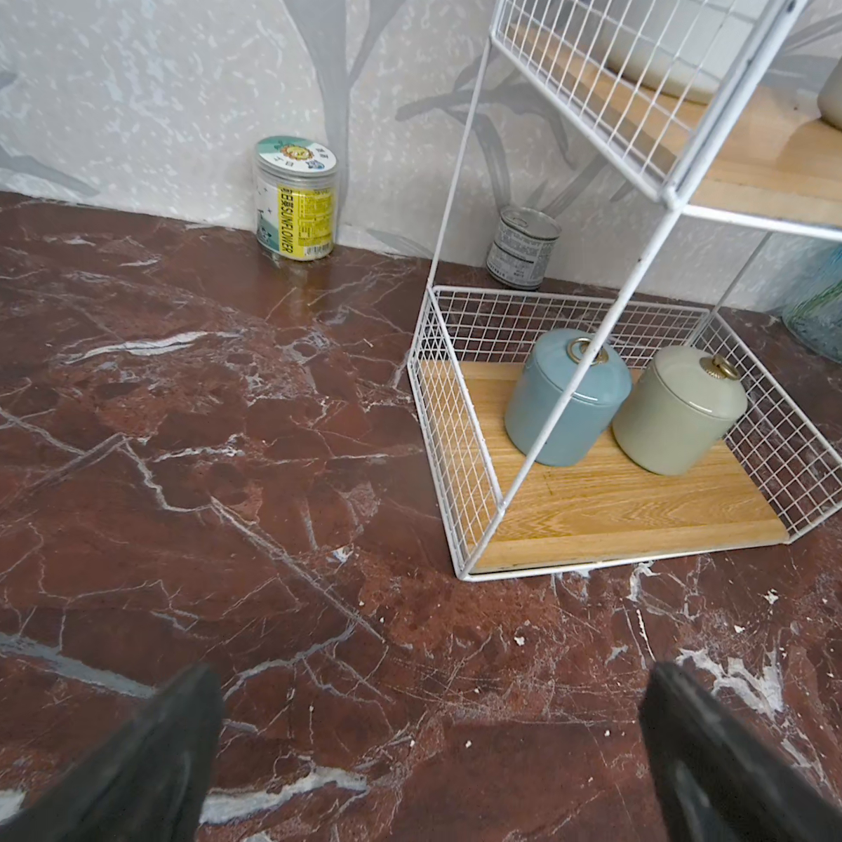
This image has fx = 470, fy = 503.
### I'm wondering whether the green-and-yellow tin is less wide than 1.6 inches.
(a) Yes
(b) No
b

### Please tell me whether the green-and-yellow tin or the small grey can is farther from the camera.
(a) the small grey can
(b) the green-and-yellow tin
a

